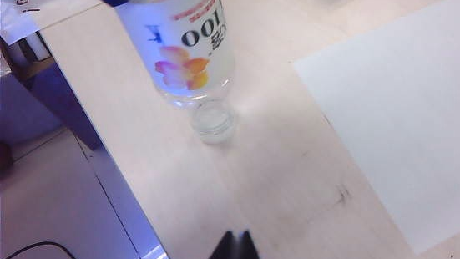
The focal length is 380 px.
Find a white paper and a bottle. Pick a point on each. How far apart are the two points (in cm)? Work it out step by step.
White paper: at (426, 96), depth ~ 36.0 cm
Bottle: at (171, 15), depth ~ 20.9 cm
Difference across the image ~ 20.7 cm
Depth difference = 36.0 - 20.9 = 15.1 cm
Straight-line distance = sqrt(difference across the image**2 + depth difference**2) = sqrt(20.7**2 + 15.1**2) = 25.6 cm
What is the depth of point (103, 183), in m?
1.314
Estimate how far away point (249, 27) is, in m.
0.437
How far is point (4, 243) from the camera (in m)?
1.221
